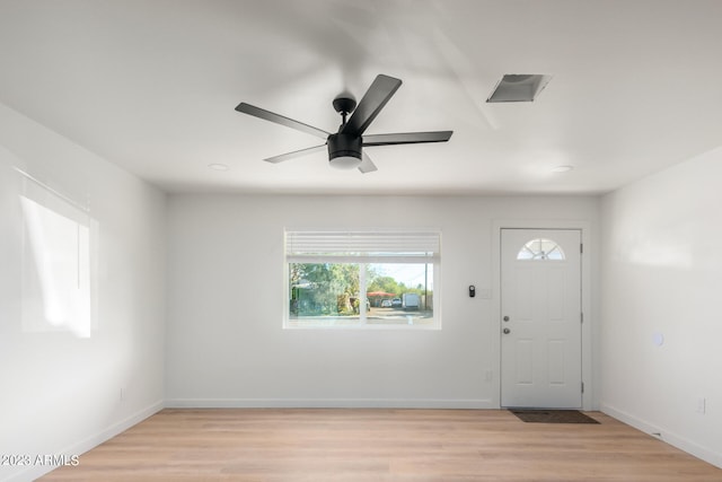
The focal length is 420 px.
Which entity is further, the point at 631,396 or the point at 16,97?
the point at 631,396

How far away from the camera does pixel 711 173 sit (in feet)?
10.5

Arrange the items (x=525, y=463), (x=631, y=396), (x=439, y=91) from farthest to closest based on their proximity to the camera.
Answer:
(x=631, y=396)
(x=525, y=463)
(x=439, y=91)

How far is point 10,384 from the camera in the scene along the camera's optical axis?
2.51m

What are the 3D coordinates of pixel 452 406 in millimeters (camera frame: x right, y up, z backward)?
(1005, -1813, -4547)

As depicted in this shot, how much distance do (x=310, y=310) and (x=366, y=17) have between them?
3692 mm

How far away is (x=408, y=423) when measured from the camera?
402cm

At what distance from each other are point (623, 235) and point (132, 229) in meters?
4.87

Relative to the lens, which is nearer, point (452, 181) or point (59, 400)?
point (59, 400)

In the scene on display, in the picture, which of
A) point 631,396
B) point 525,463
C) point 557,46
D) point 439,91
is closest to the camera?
point 557,46

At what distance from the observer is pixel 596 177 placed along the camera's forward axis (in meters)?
3.89

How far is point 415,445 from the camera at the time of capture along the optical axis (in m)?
3.49

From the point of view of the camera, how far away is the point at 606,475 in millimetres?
2969

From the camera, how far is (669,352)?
3.58 meters

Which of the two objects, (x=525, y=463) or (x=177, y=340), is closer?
(x=525, y=463)

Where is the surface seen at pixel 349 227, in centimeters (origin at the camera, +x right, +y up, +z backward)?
(-14, 15, -475)

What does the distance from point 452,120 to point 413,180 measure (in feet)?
4.81

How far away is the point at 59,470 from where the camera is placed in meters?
2.92

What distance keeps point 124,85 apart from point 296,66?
949 millimetres

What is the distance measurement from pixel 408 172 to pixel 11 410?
3271 millimetres

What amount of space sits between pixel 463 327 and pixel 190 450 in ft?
9.60

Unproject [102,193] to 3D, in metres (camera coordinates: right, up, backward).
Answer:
(-2.16, 0.40, -3.47)

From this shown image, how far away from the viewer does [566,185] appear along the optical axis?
13.8 feet
